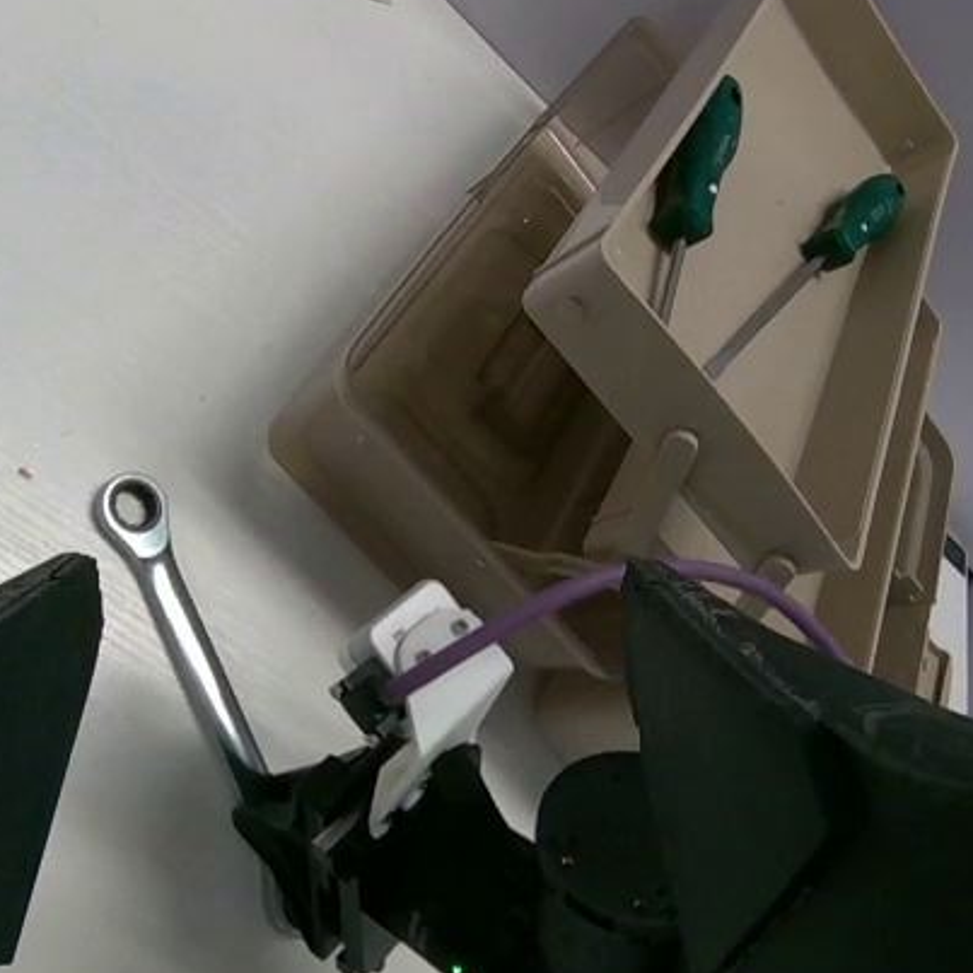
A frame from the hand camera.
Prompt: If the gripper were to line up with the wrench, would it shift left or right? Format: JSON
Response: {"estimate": "left"}

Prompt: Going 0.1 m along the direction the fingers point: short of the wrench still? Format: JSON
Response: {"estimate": true}

